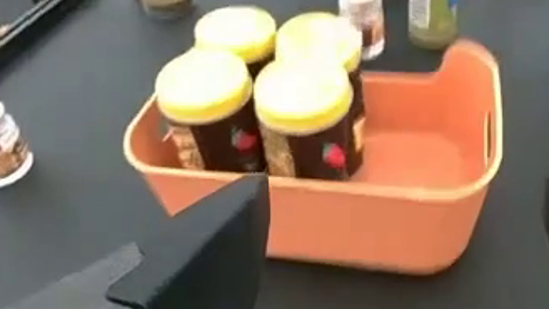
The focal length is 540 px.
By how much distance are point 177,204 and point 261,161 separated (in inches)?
2.00

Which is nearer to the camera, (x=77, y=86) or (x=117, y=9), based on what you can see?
(x=77, y=86)

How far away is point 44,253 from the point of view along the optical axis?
0.369 m

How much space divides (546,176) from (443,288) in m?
0.118

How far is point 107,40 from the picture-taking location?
0.575 m

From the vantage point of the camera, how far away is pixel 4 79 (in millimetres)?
542

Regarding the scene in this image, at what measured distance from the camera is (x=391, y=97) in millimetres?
381

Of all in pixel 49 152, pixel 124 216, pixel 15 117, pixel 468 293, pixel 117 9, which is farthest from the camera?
pixel 117 9

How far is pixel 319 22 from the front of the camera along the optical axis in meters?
0.324

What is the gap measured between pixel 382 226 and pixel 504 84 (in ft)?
0.751

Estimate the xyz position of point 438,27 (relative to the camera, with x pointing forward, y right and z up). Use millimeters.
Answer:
(471, 149, 115)

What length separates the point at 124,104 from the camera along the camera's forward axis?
0.483 meters

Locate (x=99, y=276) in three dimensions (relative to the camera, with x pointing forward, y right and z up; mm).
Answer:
(71, -21, -15)

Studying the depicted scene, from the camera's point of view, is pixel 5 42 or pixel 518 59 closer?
pixel 518 59

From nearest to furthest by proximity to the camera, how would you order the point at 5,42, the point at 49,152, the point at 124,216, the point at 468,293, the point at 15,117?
the point at 468,293 < the point at 124,216 < the point at 49,152 < the point at 15,117 < the point at 5,42

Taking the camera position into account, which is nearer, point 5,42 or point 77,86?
point 77,86

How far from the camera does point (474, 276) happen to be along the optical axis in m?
0.302

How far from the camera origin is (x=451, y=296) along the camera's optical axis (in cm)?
29.6

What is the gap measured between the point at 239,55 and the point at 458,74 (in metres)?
0.145

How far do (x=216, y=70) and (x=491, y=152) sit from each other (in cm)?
15.2

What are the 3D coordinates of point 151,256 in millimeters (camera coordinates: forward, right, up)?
(75, -16, -13)

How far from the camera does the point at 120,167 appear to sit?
1.379 ft

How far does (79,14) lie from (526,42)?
0.482 metres
